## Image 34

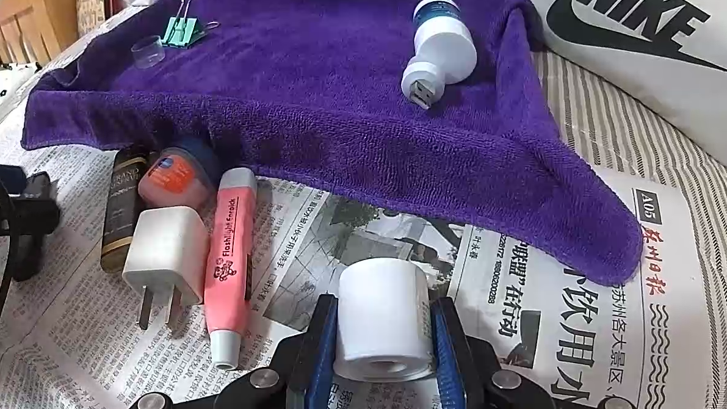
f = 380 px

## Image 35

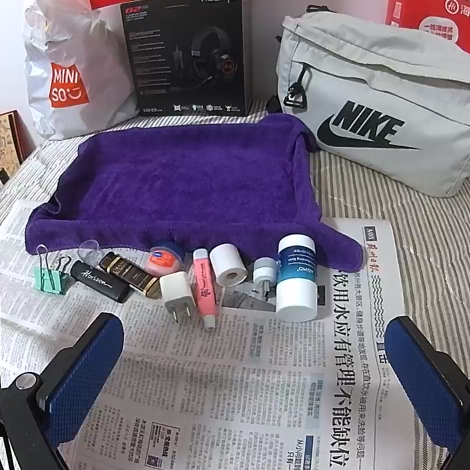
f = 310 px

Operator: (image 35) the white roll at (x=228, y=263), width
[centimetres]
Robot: 2.9 cm
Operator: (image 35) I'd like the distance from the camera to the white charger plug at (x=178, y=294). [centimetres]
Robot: 26.2 cm
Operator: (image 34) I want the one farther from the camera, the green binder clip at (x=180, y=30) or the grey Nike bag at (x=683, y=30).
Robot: the green binder clip
